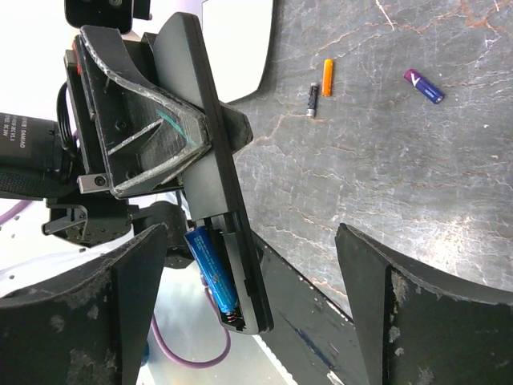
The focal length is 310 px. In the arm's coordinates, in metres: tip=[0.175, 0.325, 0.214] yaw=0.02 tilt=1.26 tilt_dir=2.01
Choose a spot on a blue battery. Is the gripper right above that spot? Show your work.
Blue battery: pixel (198, 241)
Where the gripper would land: (250, 231)
Gap right in the image ≈ -0.016 m
Gap up in the image ≈ -0.004 m
Image right, in the arm's axes = (cos(yaw), sin(yaw)) = (cos(0.02), sin(0.02)) = (1.000, 0.020)
Image up, in the arm's axes = (-sin(yaw), cos(yaw)) = (-0.020, 1.000)
Move = gap right * image right + gap up * image up = -0.016 * (1.000, 0.020) + (-0.004) * (-0.020, 1.000) = (-0.016, -0.004) m
Goal = tip + move = (0.175, 0.325) + (-0.016, -0.004) = (0.159, 0.321) m
Distance to move = sqrt((-0.016)^2 + (-0.004)^2) = 0.016 m
Lined up (within 0.02 m)? 0.016 < 0.02, so yes
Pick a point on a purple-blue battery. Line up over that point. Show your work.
Purple-blue battery: pixel (431, 92)
Where the gripper would land: (250, 231)
Gap right in the image ≈ 0.016 m
Gap up in the image ≈ 0.126 m
Image right, in the arm's axes = (cos(yaw), sin(yaw)) = (cos(0.02), sin(0.02)) = (1.000, 0.020)
Image up, in the arm's axes = (-sin(yaw), cos(yaw)) = (-0.020, 1.000)
Move = gap right * image right + gap up * image up = 0.016 * (1.000, 0.020) + 0.126 * (-0.020, 1.000) = (0.013, 0.126) m
Goal = tip + move = (0.175, 0.325) + (0.013, 0.126) = (0.188, 0.451) m
Distance to move = sqrt(0.013^2 + 0.126^2) = 0.127 m
Lined up before moving (within 0.02 m)? 0.127 >= 0.02, so no
